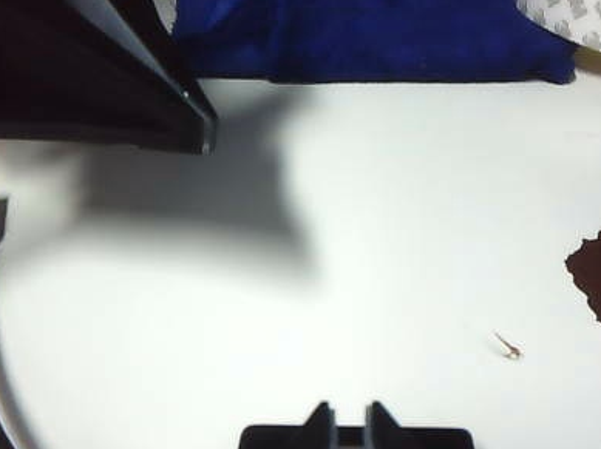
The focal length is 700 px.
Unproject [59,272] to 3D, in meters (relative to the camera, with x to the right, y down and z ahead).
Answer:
(-0.076, 0.015, 0.227)

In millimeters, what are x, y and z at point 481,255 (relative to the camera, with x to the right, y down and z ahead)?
(59, 10, 225)

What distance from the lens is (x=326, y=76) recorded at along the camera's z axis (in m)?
0.339

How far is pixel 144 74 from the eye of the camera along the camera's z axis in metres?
0.166

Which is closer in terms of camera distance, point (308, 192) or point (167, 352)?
point (167, 352)

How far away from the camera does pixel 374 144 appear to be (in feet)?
0.935

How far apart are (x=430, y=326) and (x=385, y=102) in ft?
0.474

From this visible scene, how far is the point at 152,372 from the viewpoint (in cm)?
19.1

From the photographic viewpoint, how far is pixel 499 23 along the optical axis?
34.6 centimetres

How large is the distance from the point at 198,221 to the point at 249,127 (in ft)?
0.225

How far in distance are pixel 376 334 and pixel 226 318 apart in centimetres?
4.4

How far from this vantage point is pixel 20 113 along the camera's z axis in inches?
6.93

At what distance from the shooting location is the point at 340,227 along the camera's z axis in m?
0.239

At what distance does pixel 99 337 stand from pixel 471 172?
0.148 meters

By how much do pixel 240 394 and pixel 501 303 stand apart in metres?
0.082

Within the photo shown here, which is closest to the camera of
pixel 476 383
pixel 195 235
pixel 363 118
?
pixel 476 383

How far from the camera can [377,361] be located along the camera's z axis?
0.621 ft

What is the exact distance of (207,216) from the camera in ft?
0.812

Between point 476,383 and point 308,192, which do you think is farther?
point 308,192

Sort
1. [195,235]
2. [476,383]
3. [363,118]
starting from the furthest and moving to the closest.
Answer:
[363,118]
[195,235]
[476,383]

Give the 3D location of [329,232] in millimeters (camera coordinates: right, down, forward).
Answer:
(10, 3, 237)

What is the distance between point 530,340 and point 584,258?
0.145 ft

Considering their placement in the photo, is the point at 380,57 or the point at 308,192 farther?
the point at 380,57
